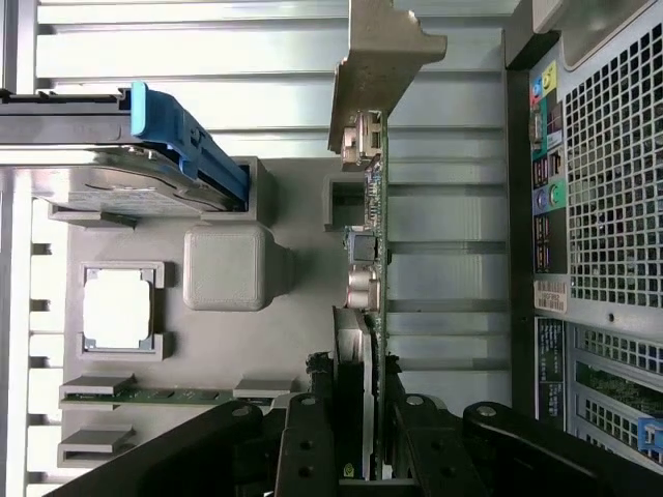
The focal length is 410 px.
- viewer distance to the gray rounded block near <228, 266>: 13.5 cm
